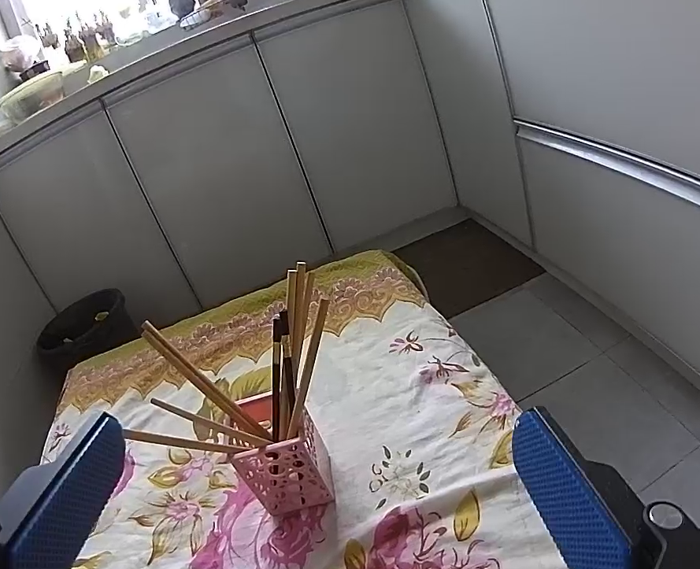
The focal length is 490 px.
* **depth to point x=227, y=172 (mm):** 1185
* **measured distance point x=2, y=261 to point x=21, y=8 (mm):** 1109
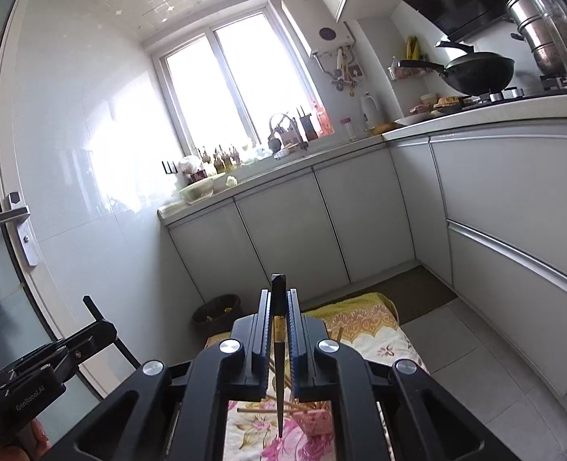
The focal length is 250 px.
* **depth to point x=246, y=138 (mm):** 1732
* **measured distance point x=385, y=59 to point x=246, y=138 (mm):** 1127
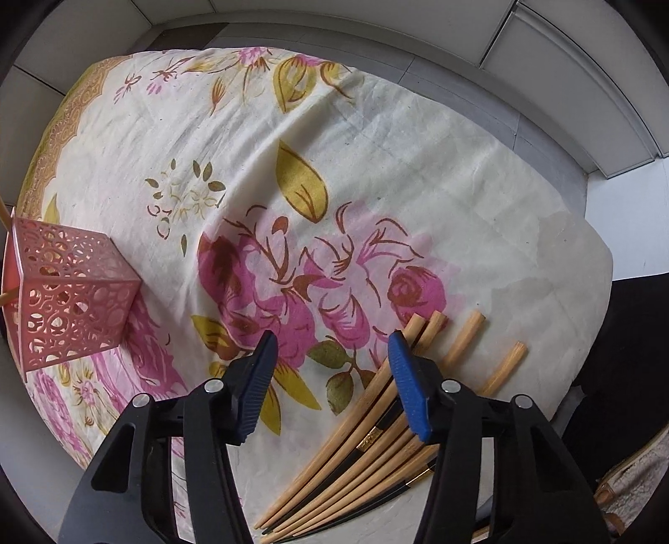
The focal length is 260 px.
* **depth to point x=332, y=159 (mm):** 136
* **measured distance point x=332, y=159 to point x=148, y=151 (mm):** 151
